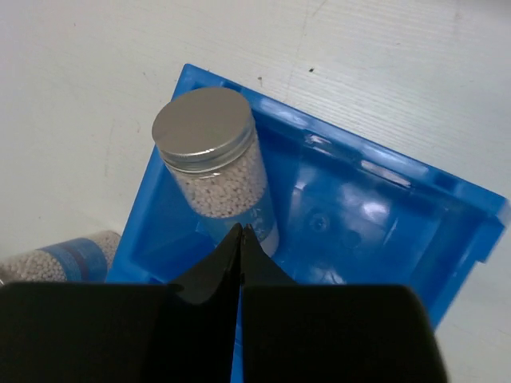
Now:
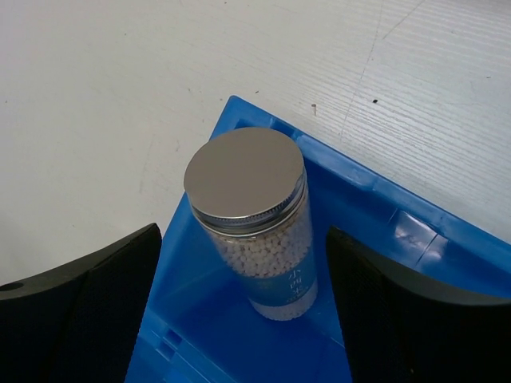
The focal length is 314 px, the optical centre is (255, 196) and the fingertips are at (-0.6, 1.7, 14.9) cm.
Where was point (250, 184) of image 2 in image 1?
[208, 128]
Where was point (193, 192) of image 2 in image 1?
[162, 139]
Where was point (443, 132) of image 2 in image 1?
[368, 91]
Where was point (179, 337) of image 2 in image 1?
[161, 281]
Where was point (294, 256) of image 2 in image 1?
[251, 194]
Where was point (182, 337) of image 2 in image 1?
[163, 281]
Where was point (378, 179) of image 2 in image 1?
[311, 121]
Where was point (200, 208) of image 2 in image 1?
[167, 150]
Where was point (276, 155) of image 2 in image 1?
[228, 105]
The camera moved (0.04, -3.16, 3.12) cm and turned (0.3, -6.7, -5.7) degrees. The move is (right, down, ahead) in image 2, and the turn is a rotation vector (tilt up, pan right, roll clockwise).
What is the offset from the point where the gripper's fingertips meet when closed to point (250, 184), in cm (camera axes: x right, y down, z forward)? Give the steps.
Match in image 1: (208, 128)
Lens distortion: small
Corrected for the turn = (208, 128) rotated by (-0.3, 6.7, 5.7) degrees = (252, 128)
Parallax in y = 128 − 184 = -56 px
Pixels from centre = 128 − 196 = -68 px
Depth = (focal length × move down − pixels from centre × move ahead) / parallax = (314 × (-3.16) − (-68) × 3.12) / (-56) = (-992.24 − (-212.16)) / (-56) = -780.08 / (-56) = 13.9 cm
Right of the camera = (x − centre x) × depth / focal length = (250 − 255) × 13.9 / 314 = -0.2 cm
Down from the camera = (y − centre y) × depth / focal length = (184 − 196) × 13.9 / 314 = -0.5 cm
From the fingertips = (right, down, depth) − fingertips = (-0.2, -0.5, 13.9) − (-0.6, 1.7, 14.9) = (0.4, -2.2, -1.0) cm
Between the fingers? no
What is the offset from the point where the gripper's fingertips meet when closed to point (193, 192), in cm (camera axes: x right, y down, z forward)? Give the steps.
Match in image 1: (162, 139)
Lens distortion: small
Corrected for the turn = (162, 139) rotated by (-0.3, 6.7, 5.7) degrees = (207, 135)
Parallax in y = 135 − 192 = -57 px
Pixels from centre = 135 − 196 = -61 px
Depth = (focal length × move down − pixels from centre × move ahead) / parallax = (314 × (-3.16) − (-61) × 3.12) / (-57) = (-992.24 − (-190.32)) / (-57) = -801.92 / (-57) = 14.1 cm
Right of the camera = (x − centre x) × depth / focal length = (193 − 255) × 14.1 / 314 = -2.8 cm
Down from the camera = (y − centre y) × depth / focal length = (192 − 196) × 14.1 / 314 = -0.2 cm
From the fingertips = (right, down, depth) − fingertips = (-2.8, -0.2, 14.1) − (-0.6, 1.7, 14.9) = (-2.2, -1.9, -0.8) cm
Between the fingers? maybe
